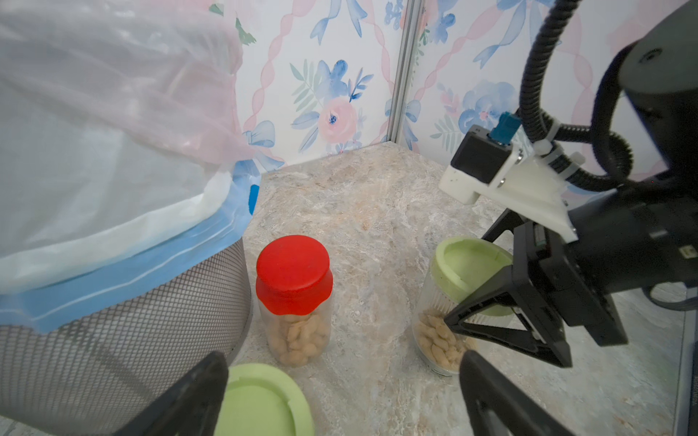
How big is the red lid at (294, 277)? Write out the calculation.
True size: about 6.9 cm
Opposite edges: (294, 235), (294, 314)
Apparent size = 314 - 235 = 79 px
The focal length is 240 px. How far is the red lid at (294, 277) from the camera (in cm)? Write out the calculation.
Depth = focal length * true size / apparent size = 240 * 6.9 / 79 = 21.0 cm
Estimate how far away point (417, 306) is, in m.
0.271
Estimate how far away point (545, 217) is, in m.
0.167
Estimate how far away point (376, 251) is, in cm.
41.6
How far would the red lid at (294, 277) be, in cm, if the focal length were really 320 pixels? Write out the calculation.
Depth = focal length * true size / apparent size = 320 * 6.9 / 79 = 27.9 cm
